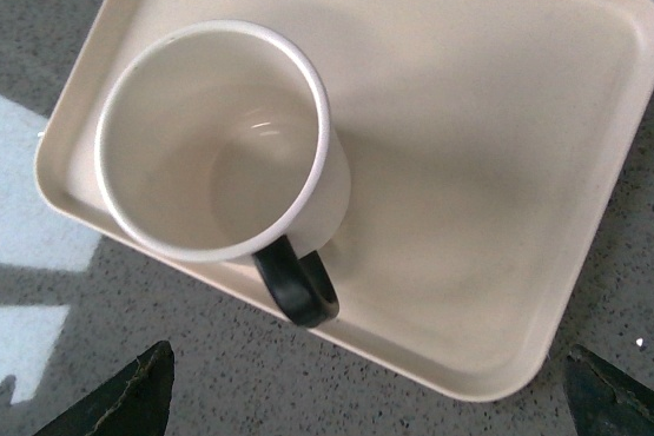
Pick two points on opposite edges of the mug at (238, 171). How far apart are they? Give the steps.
Real size ≈ 8.6 cm
Opposite edges: (193, 262), (300, 50)
Size in pixels = √((300 - 193)² + (262 - 50)²) = 237 px
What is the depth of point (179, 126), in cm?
21.3
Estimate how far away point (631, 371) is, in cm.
22.0
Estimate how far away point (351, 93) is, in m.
0.262
